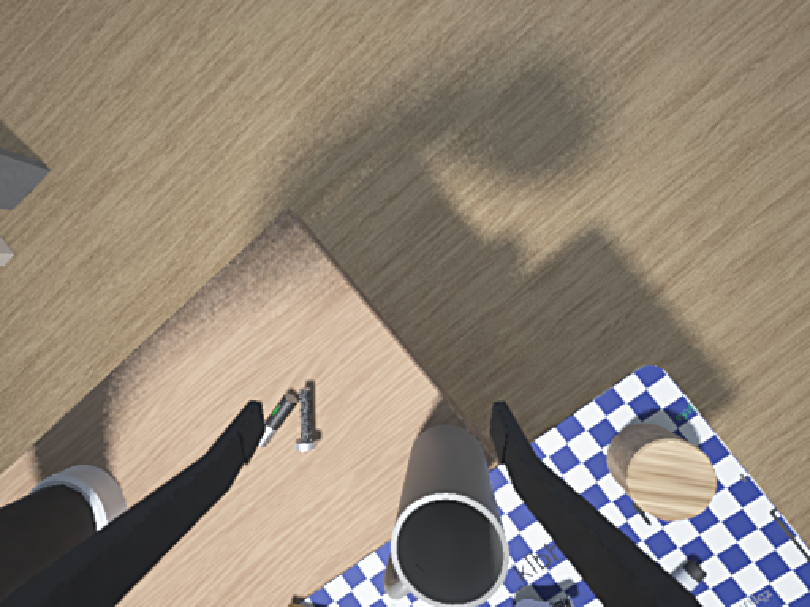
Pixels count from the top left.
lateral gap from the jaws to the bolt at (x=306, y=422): left: 0.076 meters
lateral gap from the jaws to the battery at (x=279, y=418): left: 0.100 meters
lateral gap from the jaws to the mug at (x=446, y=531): right: 0.041 meters
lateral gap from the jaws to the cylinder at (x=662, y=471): right: 0.193 meters
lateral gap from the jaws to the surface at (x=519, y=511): right: 0.107 meters
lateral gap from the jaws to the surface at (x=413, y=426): right: 0.018 meters
